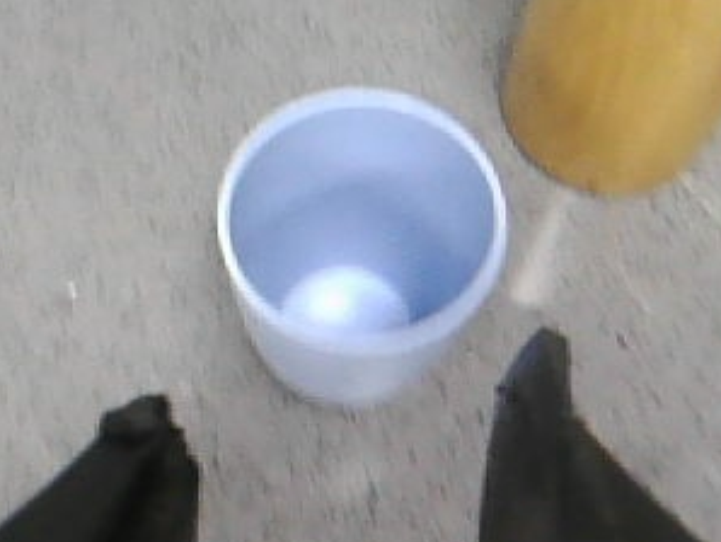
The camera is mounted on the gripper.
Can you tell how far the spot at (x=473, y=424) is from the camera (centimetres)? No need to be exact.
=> The spot at (x=473, y=424) sits about 41 cm away.
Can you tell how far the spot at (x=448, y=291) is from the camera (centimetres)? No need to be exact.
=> The spot at (x=448, y=291) sits about 37 cm away.
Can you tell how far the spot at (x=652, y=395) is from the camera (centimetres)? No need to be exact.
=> The spot at (x=652, y=395) sits about 41 cm away.
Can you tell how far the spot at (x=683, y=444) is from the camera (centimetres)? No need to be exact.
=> The spot at (x=683, y=444) sits about 41 cm away.
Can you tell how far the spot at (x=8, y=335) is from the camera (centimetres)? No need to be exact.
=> The spot at (x=8, y=335) sits about 41 cm away.
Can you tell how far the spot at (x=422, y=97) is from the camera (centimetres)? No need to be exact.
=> The spot at (x=422, y=97) sits about 45 cm away.
